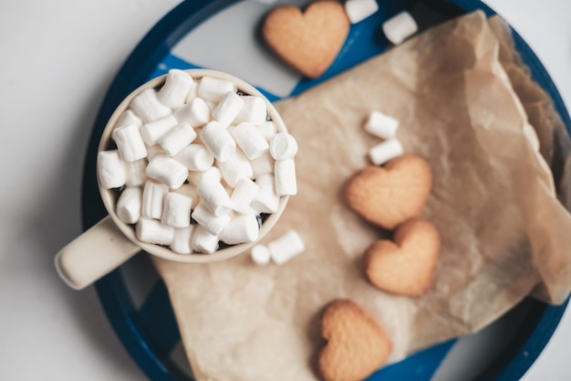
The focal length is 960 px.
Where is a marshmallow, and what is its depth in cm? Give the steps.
Location: (167, 171)
Edge pixels: (149, 163), (185, 179)
Size in pixels = sqrt((185 - 149)^2 + (179 - 163)^2) = 39 px
Real size ≈ 1.7 cm
Depth = focal length * real size / size in pixels = 960 * 1.7 / 39 = 41.8 cm
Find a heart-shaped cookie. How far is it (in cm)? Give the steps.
Location: (390, 191)
Edge pixels: (349, 206), (431, 174)
Size in pixels = sqrt((431 - 349)^2 + (206 - 174)^2) = 88 px
Real size ≈ 4.6 cm
Depth = focal length * real size / size in pixels = 960 * 4.6 / 88 = 50.2 cm
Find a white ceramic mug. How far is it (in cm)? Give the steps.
Location: (122, 236)
Edge pixels: (69, 285), (263, 95)
Size in pixels = sqrt((263 - 69)^2 + (285 - 95)^2) = 272 px
Real size ≈ 12.2 cm
Depth = focal length * real size / size in pixels = 960 * 12.2 / 272 = 43.1 cm
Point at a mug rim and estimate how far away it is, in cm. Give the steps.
Location: (112, 198)
Edge pixels: (183, 262), (189, 68)
Size in pixels = sqrt((189 - 183)^2 + (262 - 68)^2) = 194 px
Real size ≈ 8.8 cm
Depth = focal length * real size / size in pixels = 960 * 8.8 / 194 = 43.5 cm
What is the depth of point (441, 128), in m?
0.502
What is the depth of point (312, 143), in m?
0.504
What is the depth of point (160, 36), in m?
0.487
